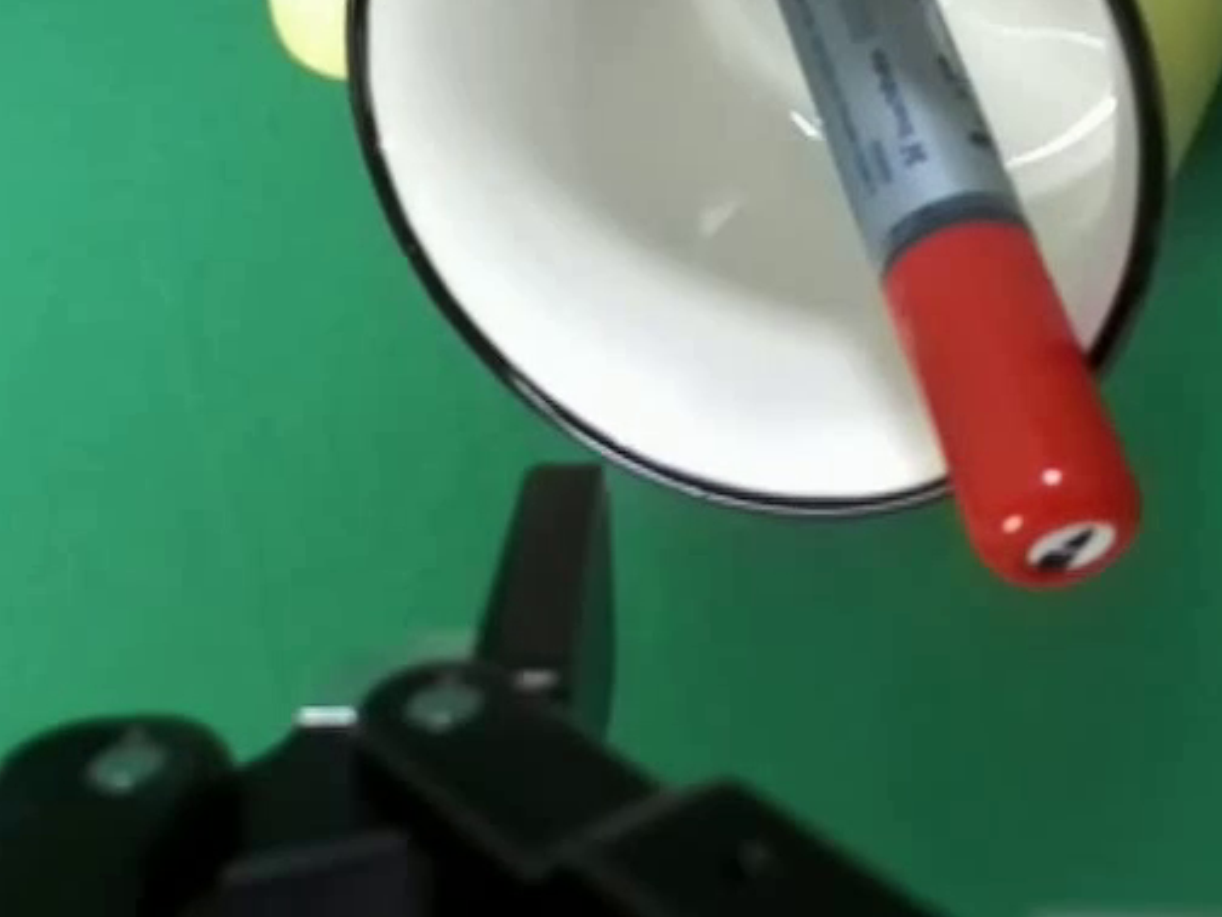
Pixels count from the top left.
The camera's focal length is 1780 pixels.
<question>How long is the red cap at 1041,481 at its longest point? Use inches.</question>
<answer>Roughly 1.5 in</answer>
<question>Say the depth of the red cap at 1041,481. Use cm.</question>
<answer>Roughly 17.2 cm</answer>
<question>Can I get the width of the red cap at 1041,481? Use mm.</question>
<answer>Roughly 17 mm</answer>
